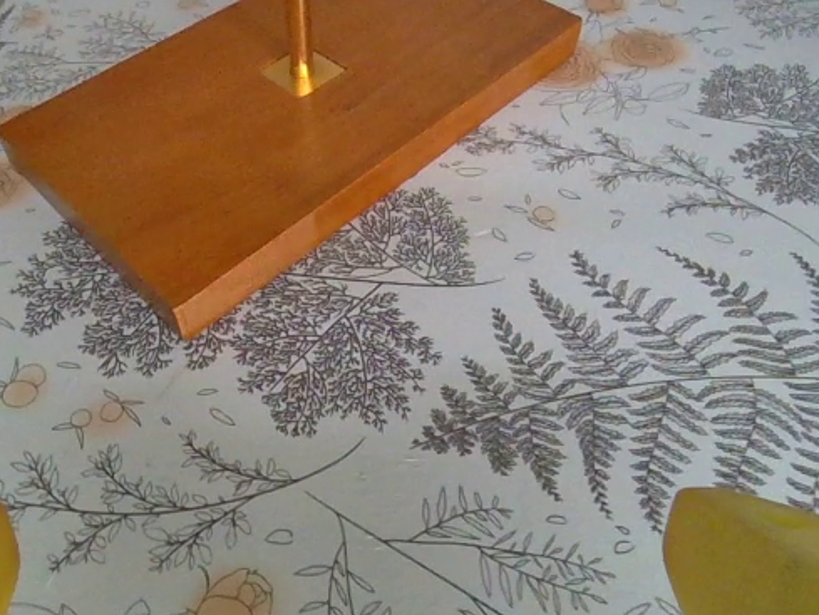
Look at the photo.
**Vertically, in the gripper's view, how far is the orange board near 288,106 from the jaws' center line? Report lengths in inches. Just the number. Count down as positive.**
-1.0

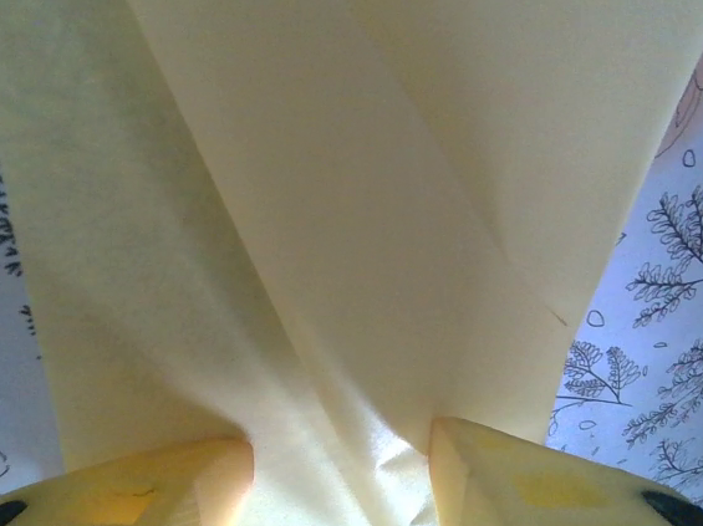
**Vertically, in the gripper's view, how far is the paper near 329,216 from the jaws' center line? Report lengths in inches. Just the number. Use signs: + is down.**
-1.8

